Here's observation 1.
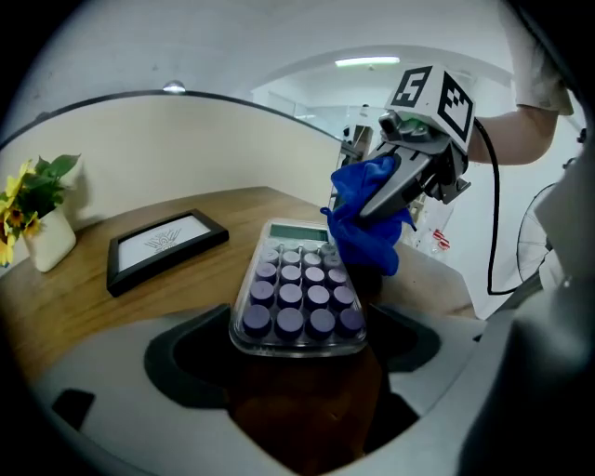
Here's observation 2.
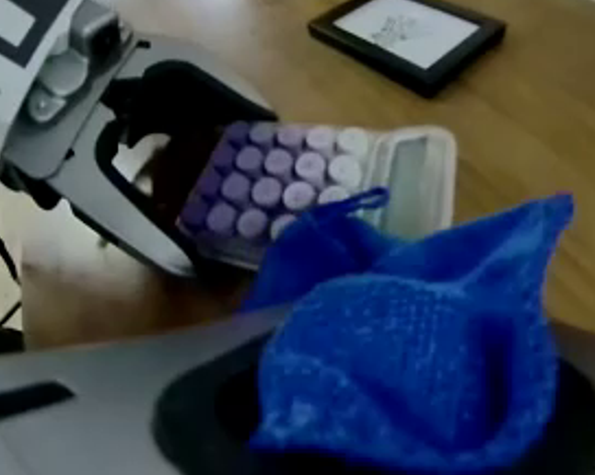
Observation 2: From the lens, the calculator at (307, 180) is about 0.180 m away.
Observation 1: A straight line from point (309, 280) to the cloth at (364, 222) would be 0.090 m long.
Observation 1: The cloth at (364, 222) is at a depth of 0.149 m.
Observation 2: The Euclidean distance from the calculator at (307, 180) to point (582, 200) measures 0.164 m.
